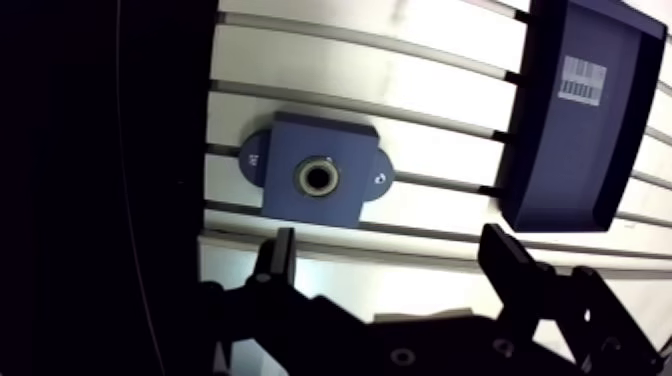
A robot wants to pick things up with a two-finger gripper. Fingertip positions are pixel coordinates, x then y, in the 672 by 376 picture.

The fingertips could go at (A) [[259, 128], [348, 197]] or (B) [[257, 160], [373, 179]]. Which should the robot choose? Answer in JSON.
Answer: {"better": "B", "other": "finger_hits_object"}

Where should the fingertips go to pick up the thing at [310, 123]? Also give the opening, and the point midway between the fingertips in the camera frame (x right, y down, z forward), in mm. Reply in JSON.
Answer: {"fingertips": [[258, 158], [374, 175]], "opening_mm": 90, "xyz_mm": [-3, -19, 290]}

